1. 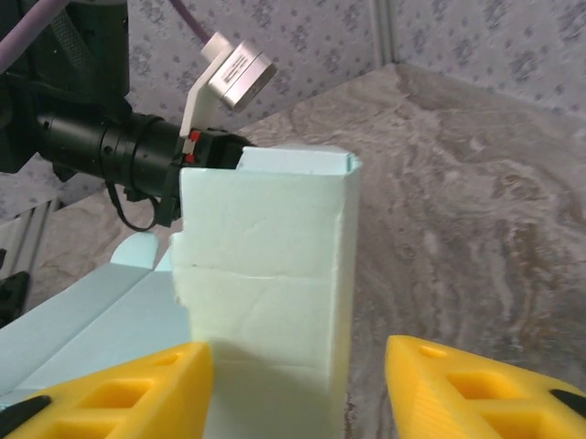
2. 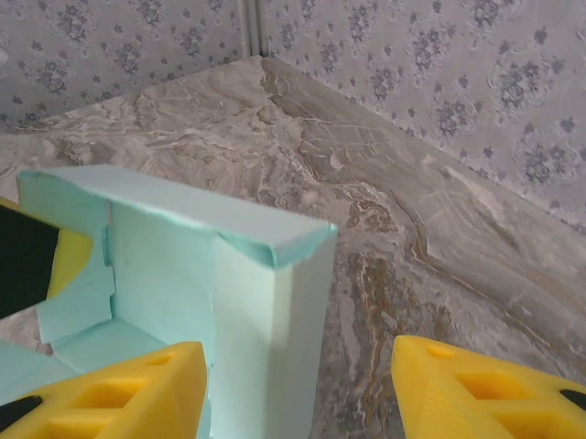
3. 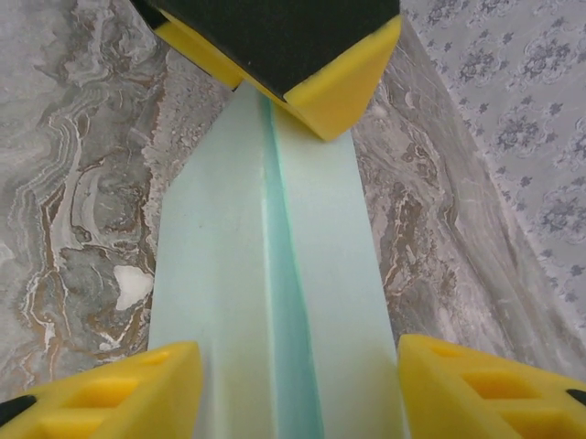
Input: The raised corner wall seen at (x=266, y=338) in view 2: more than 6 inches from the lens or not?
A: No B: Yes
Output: A
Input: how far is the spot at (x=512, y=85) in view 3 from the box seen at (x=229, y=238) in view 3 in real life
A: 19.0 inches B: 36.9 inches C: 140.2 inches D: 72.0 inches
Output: A
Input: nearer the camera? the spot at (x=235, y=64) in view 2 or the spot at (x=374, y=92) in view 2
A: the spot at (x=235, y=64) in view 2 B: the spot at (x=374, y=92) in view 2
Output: B
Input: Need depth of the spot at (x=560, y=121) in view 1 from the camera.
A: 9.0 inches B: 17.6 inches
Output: B
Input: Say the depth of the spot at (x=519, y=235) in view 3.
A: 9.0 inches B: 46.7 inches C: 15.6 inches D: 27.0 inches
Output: C
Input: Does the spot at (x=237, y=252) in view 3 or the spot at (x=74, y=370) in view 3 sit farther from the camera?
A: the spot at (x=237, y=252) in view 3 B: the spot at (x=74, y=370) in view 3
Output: B
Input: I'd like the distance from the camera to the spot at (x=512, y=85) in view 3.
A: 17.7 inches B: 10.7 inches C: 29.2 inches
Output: A
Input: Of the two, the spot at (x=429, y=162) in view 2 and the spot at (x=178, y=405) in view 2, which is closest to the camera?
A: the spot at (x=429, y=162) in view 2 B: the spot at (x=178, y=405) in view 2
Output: B
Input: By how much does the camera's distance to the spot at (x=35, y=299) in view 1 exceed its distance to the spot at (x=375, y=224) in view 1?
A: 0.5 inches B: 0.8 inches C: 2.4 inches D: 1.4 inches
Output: C
